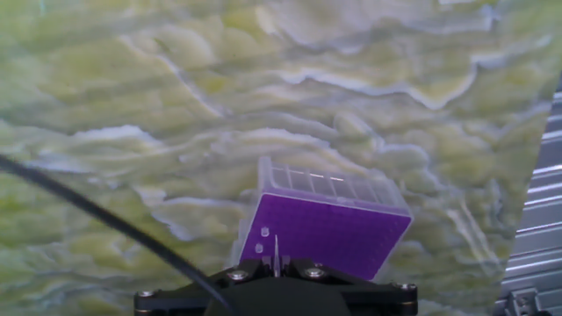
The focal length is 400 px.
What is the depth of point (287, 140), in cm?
30.5
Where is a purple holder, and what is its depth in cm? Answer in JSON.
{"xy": [336, 216], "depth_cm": 29.6}
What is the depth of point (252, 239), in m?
0.302
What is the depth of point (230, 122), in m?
0.291
